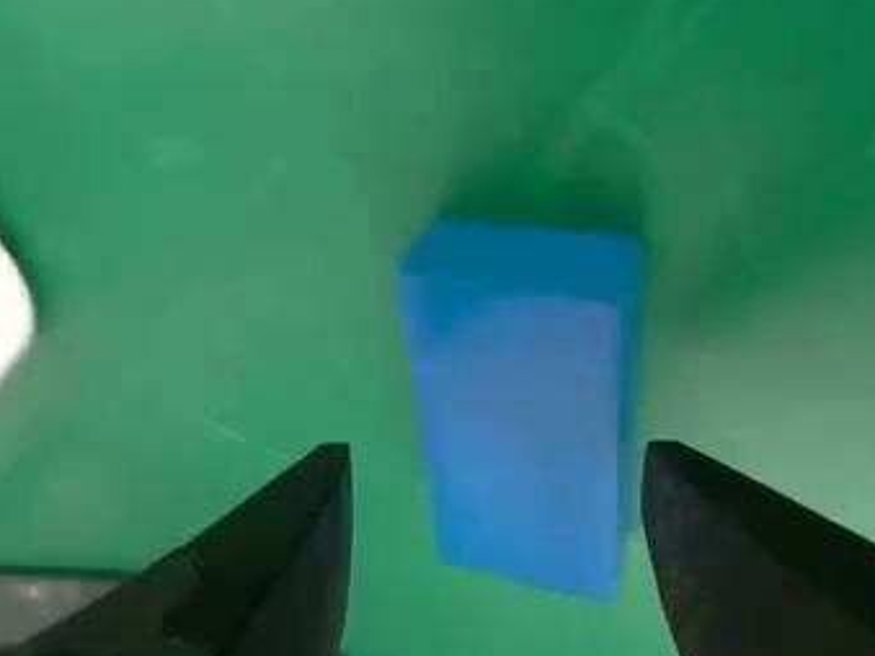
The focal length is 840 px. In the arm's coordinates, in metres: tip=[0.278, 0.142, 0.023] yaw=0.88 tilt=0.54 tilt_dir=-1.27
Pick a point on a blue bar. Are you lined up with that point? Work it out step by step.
Blue bar: at (527, 396)
Going straight down, the gripper lands at: (509, 431)
Error right in the picture ≈ 0.002 m
Error up in the picture ≈ 0.007 m
Picture right, in the arm's axes = (cos(yaw), sin(yaw)) = (cos(0.88), sin(0.88)) = (0.637, 0.771)
Picture up, in the arm's axes = (-sin(yaw), cos(yaw)) = (-0.771, 0.637)
Move = error right × picture right + error up × picture up = 0.002 × (0.637, 0.771) + 0.007 × (-0.771, 0.637) = (-0.004, 0.006) m
New position = tip + move = (0.278, 0.142) + (-0.004, 0.006) = (0.274, 0.148) m
Distance to move = √((-0.004)² + 0.006²) = 0.007 m
Lined up (within 0.02 m)? 0.007 < 0.02, so yes
